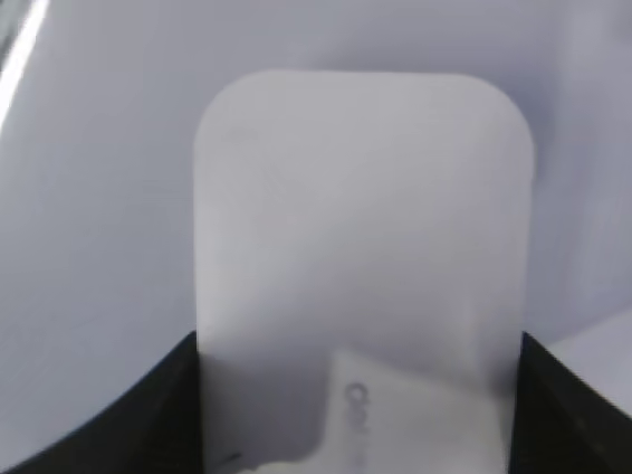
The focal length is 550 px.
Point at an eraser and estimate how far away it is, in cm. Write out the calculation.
Location: (358, 247)
Opposite edges: (197, 304), (523, 304)
Apparent span = 523 - 197 = 326 px
Actual span ~ 6.1 cm
Depth = focal length * actual span / apparent span = 550 * 6.1 / 326 = 10.3 cm
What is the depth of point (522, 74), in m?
0.120
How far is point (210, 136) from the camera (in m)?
0.097
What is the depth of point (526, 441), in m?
0.097
